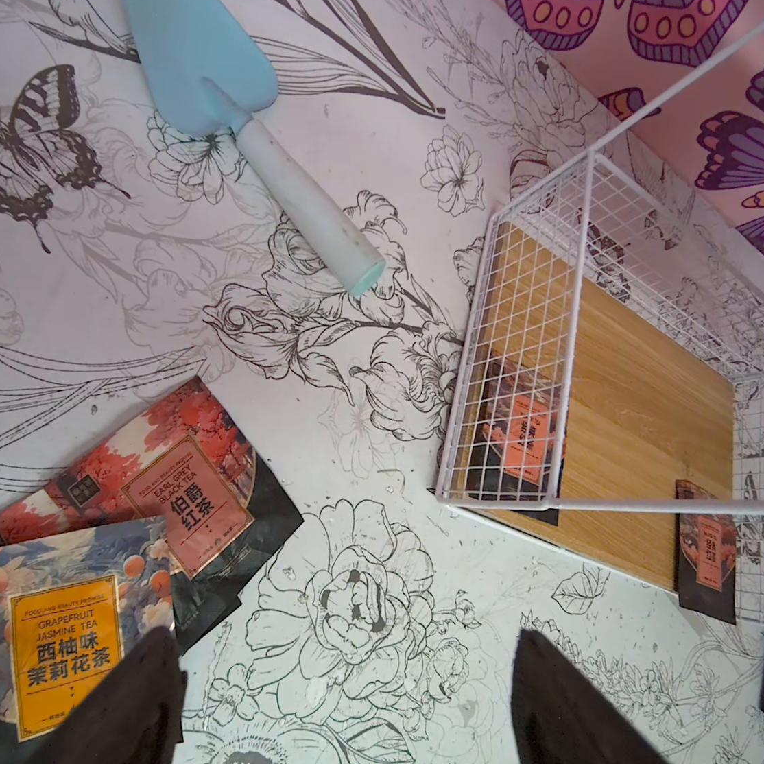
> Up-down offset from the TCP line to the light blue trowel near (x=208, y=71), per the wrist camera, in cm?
Relative to where the jaws point in the wrist view, the light blue trowel near (x=208, y=71) is 12.2 cm up.
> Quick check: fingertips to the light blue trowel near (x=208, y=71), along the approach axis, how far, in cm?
The approach depth from the fingertips to the light blue trowel near (x=208, y=71) is about 23.7 cm.
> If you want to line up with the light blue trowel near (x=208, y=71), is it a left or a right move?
In this image, the light blue trowel near (x=208, y=71) sits on the gripper's left.
